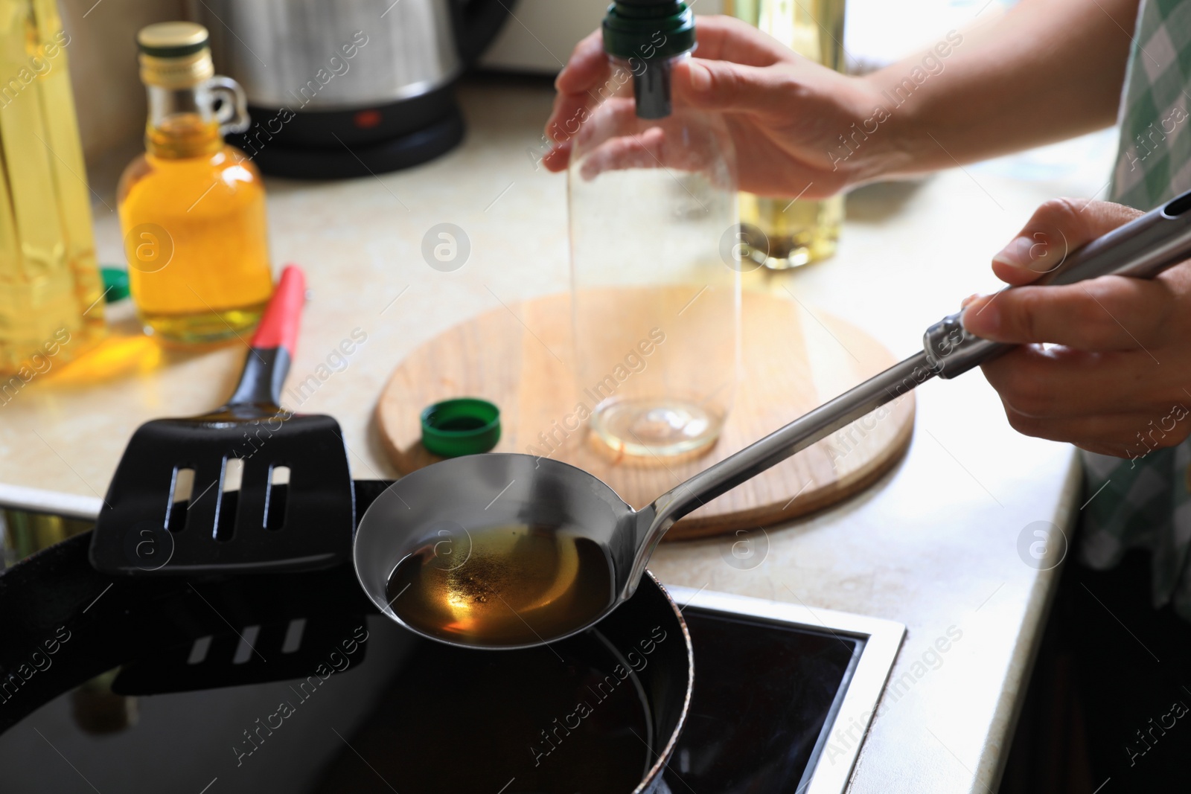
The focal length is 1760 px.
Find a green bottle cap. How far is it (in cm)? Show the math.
Location: (460, 428)
Edges: (422, 431), (499, 423)
Apparent size = sqrt((499 - 422)^2 + (431 - 423)^2) = 77 px
Physical size: about 3.8 cm
Distance = focal length * physical size / apparent size = 1760 * 3.8 / 77 = 86.9 cm
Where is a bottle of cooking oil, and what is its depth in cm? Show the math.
Location: (192, 198)
Edges: (178, 21), (204, 341)
Apparent size = sqrt((204 - 178)^2 + (341 - 21)^2) = 321 px
Physical size: about 17.0 cm
Distance = focal length * physical size / apparent size = 1760 * 17.0 / 321 = 93.2 cm
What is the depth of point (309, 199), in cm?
114.0
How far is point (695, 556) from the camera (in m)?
0.793
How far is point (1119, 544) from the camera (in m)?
0.858
